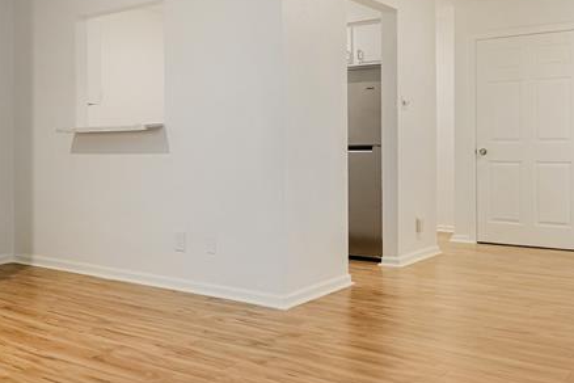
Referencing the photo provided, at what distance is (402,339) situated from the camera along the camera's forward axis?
3833 millimetres

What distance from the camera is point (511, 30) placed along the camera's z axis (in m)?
7.51

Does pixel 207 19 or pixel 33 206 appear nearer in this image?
pixel 207 19

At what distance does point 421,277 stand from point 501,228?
238 centimetres

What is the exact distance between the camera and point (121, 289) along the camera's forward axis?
4.79 m

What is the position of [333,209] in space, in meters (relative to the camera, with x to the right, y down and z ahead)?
(0.30, 0.11, 5.04)

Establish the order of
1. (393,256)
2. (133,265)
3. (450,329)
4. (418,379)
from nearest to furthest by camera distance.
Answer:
(418,379) → (450,329) → (133,265) → (393,256)

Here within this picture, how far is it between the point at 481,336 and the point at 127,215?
2.48 metres

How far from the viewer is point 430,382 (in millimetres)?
3158

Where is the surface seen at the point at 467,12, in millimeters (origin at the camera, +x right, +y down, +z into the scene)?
(1841, -1906, 7709)

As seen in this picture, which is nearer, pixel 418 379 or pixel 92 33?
pixel 418 379

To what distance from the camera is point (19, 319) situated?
383 centimetres

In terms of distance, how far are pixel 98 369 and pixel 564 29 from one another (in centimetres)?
597

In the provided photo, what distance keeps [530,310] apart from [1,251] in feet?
13.2

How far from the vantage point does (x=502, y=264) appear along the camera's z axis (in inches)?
258

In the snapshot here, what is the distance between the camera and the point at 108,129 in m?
4.89

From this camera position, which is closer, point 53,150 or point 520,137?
point 53,150

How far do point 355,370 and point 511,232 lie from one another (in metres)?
4.88

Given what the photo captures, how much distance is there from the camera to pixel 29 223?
566cm

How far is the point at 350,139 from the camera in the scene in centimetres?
647

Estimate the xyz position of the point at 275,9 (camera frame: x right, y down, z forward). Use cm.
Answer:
(-8, -114, 433)

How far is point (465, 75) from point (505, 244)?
178 centimetres

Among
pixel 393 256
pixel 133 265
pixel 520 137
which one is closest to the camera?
pixel 133 265
